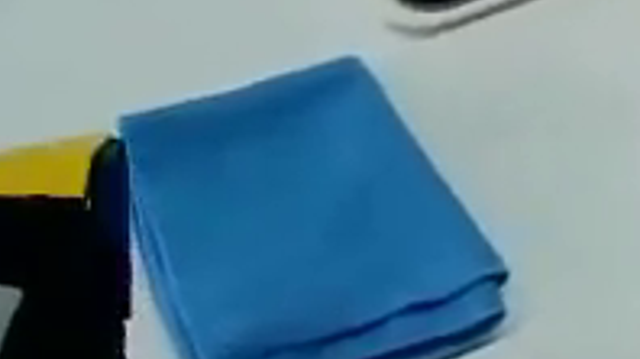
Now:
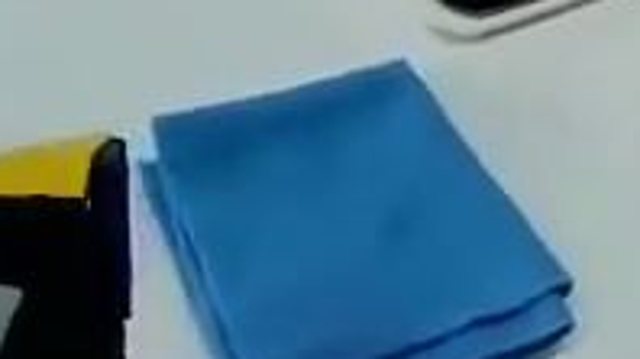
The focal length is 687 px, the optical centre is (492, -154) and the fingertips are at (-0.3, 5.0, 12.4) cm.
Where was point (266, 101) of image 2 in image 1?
[222, 99]
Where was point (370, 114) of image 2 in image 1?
[320, 109]
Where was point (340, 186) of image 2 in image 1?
[293, 178]
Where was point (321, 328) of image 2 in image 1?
[270, 311]
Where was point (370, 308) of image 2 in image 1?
[316, 294]
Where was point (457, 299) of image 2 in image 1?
[395, 284]
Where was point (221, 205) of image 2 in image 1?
[183, 198]
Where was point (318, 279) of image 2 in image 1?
[265, 265]
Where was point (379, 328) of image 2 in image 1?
[322, 311]
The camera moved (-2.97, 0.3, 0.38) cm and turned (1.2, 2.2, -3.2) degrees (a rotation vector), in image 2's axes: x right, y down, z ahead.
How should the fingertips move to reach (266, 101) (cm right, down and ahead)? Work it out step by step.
Match in image 1: (222, 99)
Lens distortion: too large to triangulate
Depth by eye ≈ 19.0 cm
Right of the camera ≈ -6.9 cm
Down from the camera ≈ 7.7 cm
Offset = (right, down, depth) - fingertips = (-6.9, 7.7, 19.0) - (-0.3, 5.0, 12.4) = (-6.6, 2.7, 6.6) cm
Between the fingers? no
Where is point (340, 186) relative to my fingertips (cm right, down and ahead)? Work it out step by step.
Match in image 1: (293, 178)
Lens distortion: too large to triangulate
Depth by eye ≈ 17.3 cm
Right of the camera ≈ -4.3 cm
Down from the camera ≈ 9.5 cm
Offset = (right, down, depth) - fingertips = (-4.3, 9.5, 17.3) - (-0.3, 5.0, 12.4) = (-4.0, 4.5, 4.9) cm
Between the fingers? no
